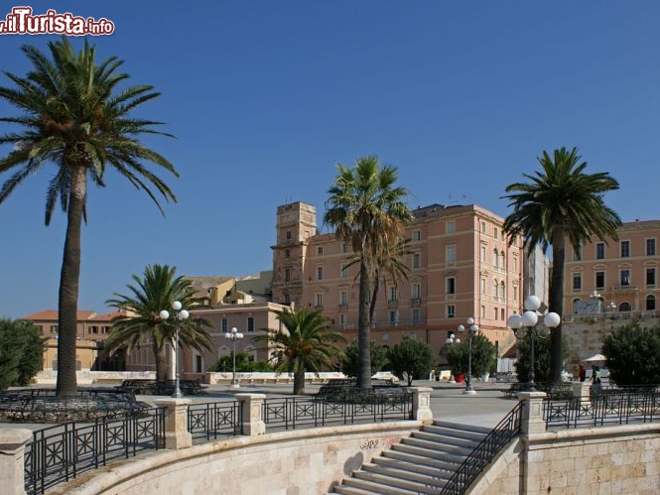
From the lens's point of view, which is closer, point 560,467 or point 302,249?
point 560,467

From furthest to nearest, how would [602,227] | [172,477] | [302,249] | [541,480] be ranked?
[302,249]
[602,227]
[541,480]
[172,477]

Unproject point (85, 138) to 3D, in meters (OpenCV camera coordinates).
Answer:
(-6.69, -2.99, 18.90)

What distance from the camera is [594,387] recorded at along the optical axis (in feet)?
79.8

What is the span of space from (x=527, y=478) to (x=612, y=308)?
4706 centimetres

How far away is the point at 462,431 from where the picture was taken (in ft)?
58.2

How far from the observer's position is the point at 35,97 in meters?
18.6

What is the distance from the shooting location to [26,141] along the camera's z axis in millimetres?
19083

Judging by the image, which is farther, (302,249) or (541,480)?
(302,249)

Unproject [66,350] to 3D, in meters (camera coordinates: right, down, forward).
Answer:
(-7.19, 2.82, 18.86)

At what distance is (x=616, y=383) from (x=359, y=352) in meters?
13.0

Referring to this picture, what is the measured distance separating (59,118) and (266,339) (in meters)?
15.5

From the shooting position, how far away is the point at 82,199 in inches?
763

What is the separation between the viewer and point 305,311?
100ft

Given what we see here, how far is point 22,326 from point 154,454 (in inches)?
1073

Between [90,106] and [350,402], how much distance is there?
36.1 ft

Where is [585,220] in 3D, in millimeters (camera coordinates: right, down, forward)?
(9826, -1031, 26795)

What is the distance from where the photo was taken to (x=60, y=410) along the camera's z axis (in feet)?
55.7

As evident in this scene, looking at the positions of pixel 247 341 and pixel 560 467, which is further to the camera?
pixel 247 341

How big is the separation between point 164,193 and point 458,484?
38.2ft

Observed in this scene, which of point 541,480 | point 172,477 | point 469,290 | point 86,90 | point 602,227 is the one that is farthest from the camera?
point 469,290

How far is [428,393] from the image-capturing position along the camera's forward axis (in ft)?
61.4

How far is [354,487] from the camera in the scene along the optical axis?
16.4 m
